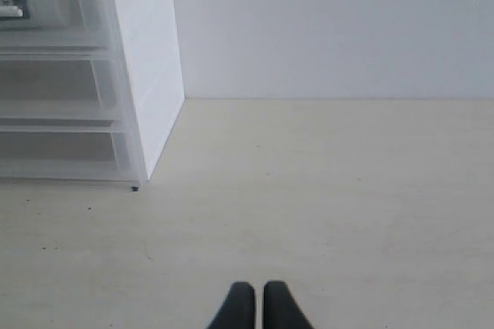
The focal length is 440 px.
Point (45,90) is 10.7 centimetres above the floor.
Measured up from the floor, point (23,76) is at 12.0 centimetres.
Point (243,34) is 9.9 centimetres above the floor.
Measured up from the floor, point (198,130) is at 0.0 centimetres.
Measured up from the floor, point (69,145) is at 4.7 centimetres.
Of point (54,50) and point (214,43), point (54,50) is higher.
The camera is 26.9 centimetres above the floor.
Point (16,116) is 8.1 centimetres above the floor.
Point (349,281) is 0.0 centimetres above the floor.
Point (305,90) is 1.7 centimetres above the floor.
